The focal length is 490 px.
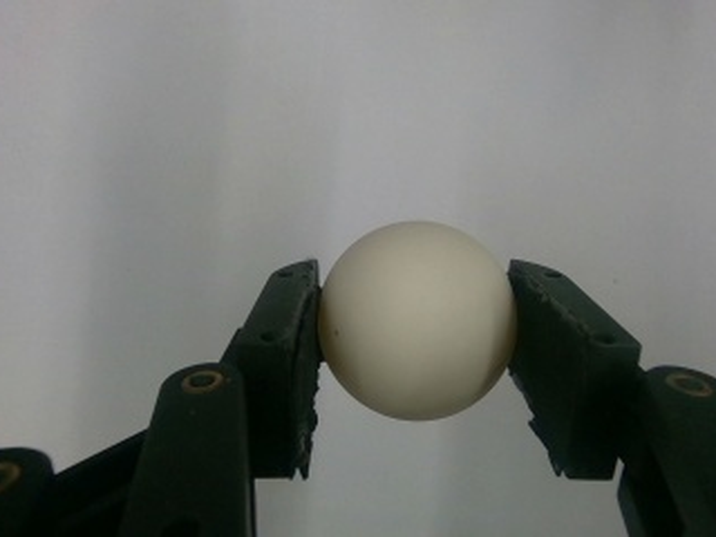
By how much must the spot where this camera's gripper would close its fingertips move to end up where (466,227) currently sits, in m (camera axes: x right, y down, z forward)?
(0.042, -0.028, 0.130)

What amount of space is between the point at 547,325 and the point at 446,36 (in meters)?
0.210

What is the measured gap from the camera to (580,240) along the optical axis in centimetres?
24.0

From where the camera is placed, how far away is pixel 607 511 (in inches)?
9.37

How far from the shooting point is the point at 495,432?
0.242 metres

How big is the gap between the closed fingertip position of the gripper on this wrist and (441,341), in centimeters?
4.0

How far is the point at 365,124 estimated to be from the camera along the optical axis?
0.247 meters

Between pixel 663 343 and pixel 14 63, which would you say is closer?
pixel 663 343

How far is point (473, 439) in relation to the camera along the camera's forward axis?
0.796ft

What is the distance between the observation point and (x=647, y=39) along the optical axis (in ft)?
0.783

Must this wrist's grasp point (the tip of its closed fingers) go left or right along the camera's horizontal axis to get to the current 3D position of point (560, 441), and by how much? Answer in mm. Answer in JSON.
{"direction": "right", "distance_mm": 19}

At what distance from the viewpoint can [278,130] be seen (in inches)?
9.85

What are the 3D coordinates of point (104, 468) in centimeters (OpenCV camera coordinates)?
(-3.3, 2.6, 6.4)

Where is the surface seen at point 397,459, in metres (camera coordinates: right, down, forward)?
(0.020, 0.097, 0.245)

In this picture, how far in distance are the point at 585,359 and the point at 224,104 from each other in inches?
9.12

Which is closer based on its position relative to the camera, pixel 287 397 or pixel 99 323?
pixel 287 397

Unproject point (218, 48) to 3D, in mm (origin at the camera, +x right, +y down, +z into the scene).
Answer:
(-72, -114, 253)

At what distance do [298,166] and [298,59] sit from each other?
5.6 cm

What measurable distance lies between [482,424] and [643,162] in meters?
0.154

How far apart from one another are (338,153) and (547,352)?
0.189 m

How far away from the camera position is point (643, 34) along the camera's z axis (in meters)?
0.239

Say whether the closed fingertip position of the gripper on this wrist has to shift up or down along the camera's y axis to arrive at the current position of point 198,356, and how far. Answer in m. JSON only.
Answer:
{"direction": "down", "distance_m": 0.038}

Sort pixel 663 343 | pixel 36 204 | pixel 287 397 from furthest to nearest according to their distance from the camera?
pixel 36 204 → pixel 663 343 → pixel 287 397

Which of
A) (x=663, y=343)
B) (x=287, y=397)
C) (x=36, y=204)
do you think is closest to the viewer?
(x=287, y=397)

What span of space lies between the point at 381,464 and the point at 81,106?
0.794ft

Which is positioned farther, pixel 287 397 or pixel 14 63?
pixel 14 63

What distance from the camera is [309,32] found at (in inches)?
9.84
